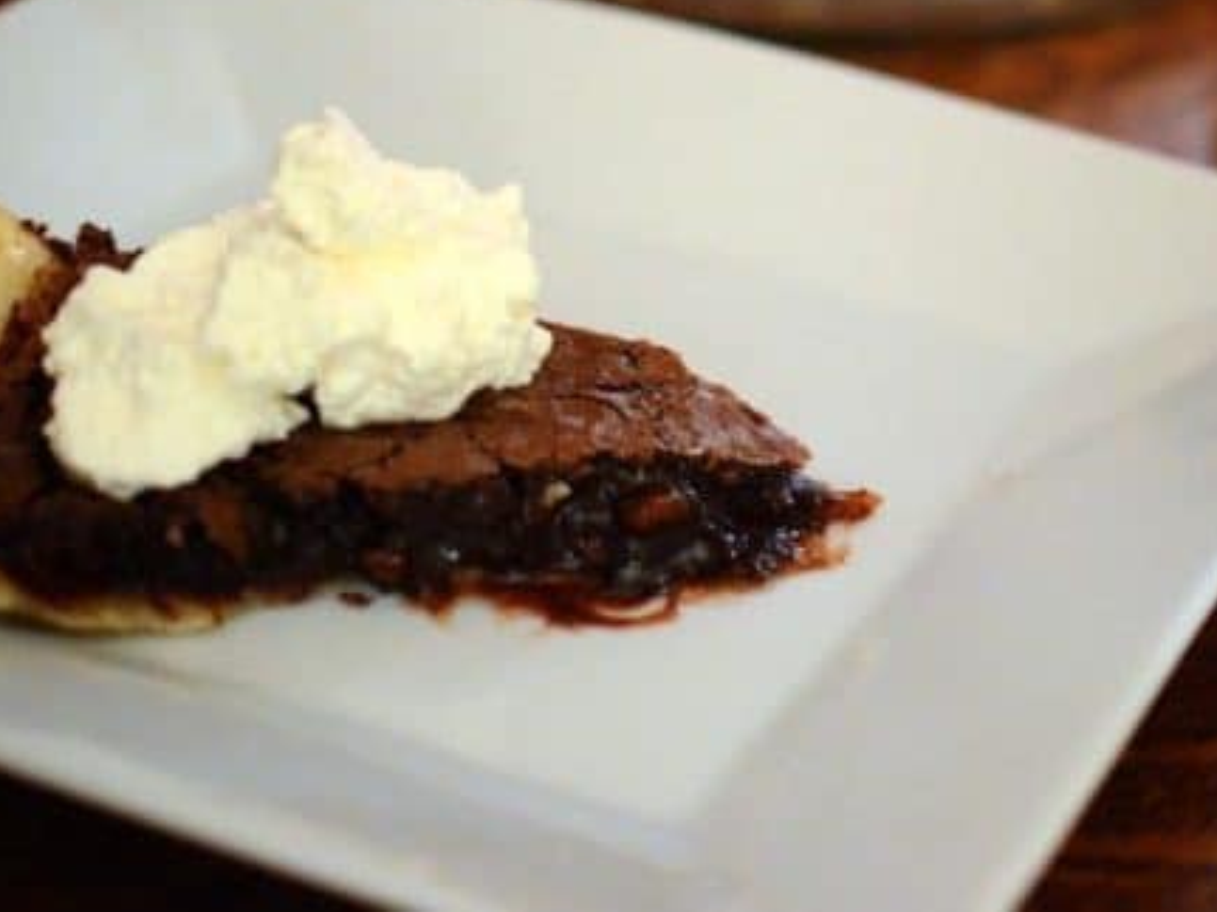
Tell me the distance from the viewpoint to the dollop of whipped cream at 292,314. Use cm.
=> 44.0
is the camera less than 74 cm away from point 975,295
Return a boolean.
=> true
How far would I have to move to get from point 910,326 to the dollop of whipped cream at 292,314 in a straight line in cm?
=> 9.8
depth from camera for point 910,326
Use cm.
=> 49.4
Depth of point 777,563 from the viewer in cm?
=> 45.4
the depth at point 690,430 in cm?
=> 46.1
